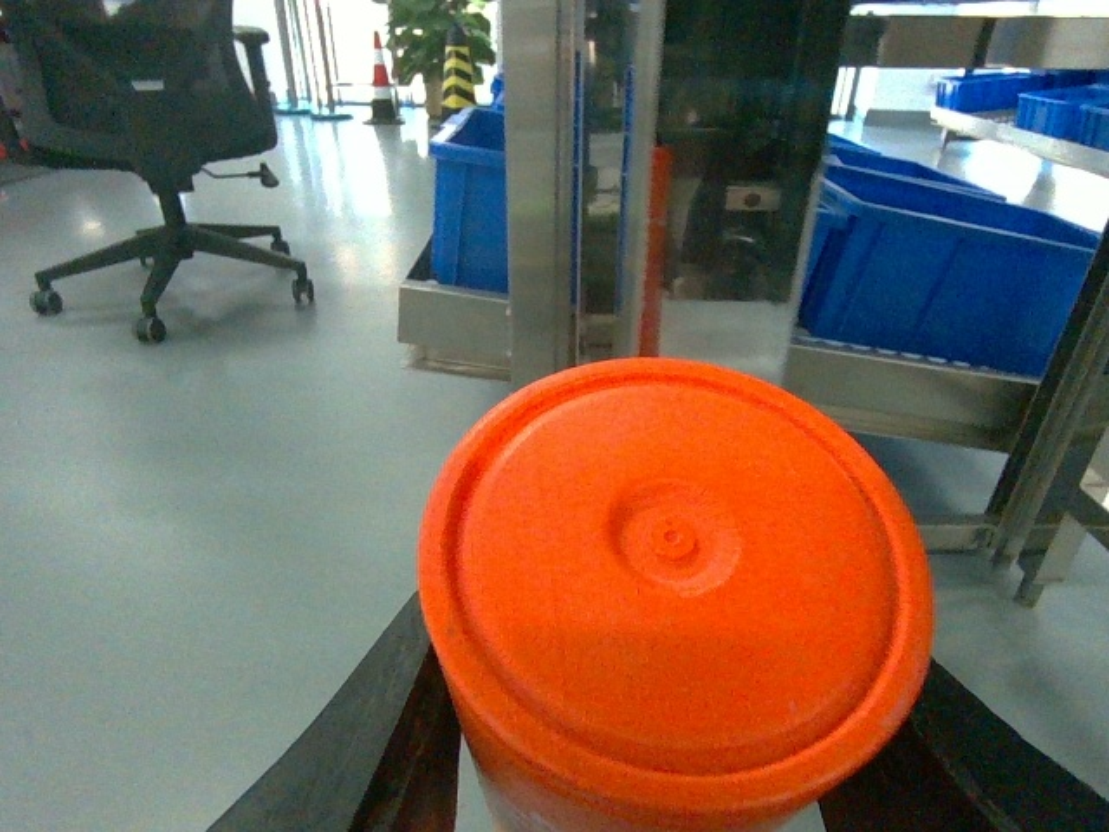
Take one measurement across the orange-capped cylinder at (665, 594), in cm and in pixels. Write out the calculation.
Physical size ≈ 4.8 cm
Opposite edges: (420, 594), (931, 594)
Size in pixels = 931 - 420 = 511 px
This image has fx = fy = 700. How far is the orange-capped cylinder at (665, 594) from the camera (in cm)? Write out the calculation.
Distance from the camera = focal length * physical size / size in pixels = 700 * 4.8 / 511 = 6.6 cm
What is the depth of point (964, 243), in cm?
82.3
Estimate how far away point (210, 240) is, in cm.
175.1
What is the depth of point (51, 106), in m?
1.400
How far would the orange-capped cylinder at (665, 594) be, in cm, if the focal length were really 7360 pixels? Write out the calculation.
Distance from the camera = focal length * physical size / size in pixels = 7360 * 4.8 / 511 = 69.1 cm
